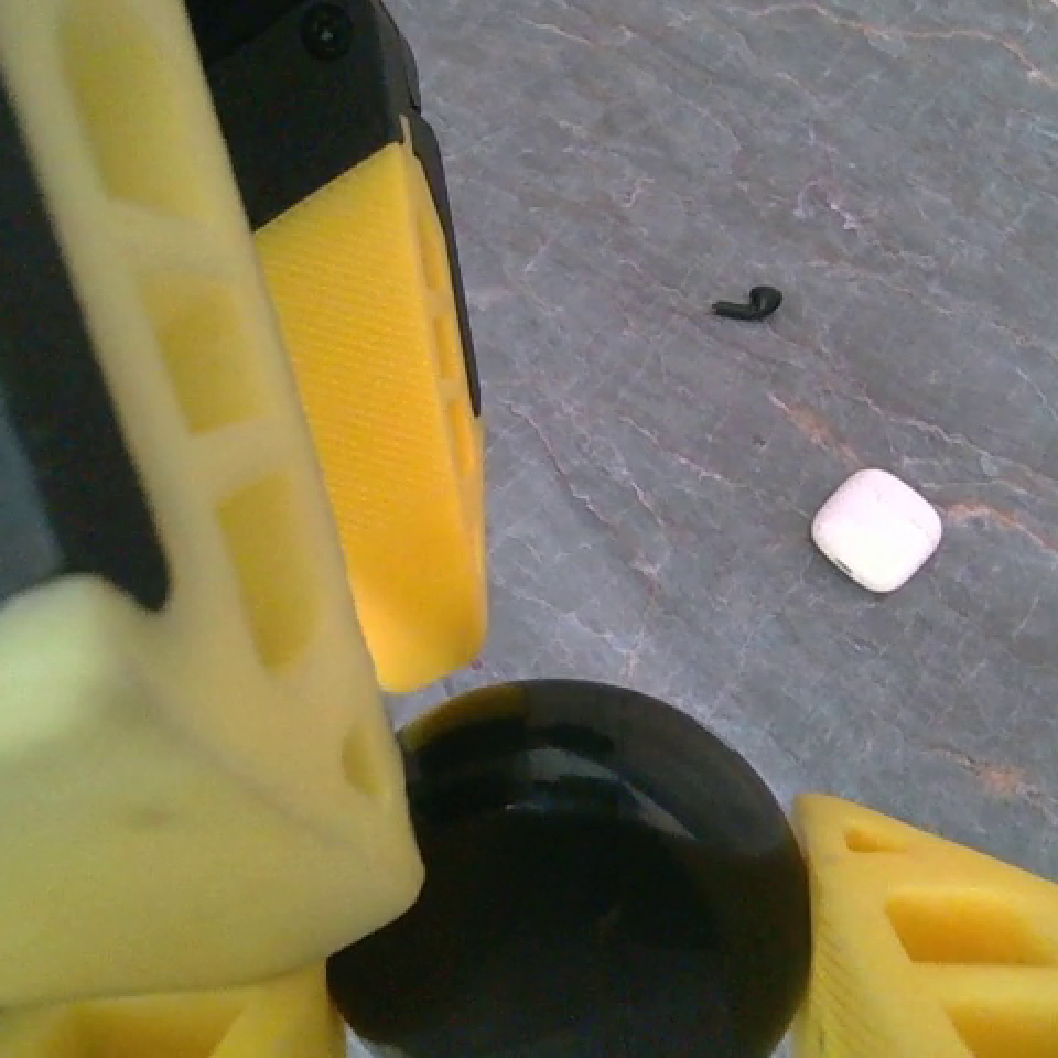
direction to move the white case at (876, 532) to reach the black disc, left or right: left
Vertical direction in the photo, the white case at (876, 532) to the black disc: down.
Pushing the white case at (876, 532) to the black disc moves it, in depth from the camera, closer
